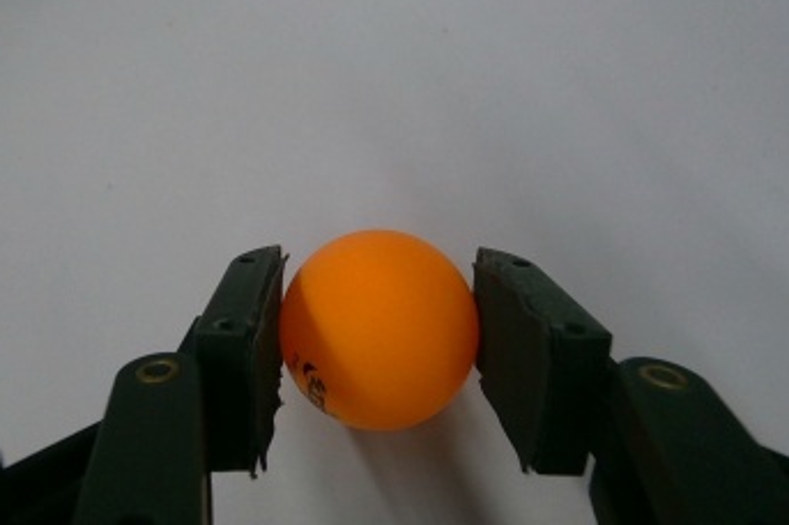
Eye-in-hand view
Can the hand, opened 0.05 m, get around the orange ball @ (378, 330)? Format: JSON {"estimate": true}
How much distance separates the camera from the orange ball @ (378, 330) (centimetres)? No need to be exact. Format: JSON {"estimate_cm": 7}
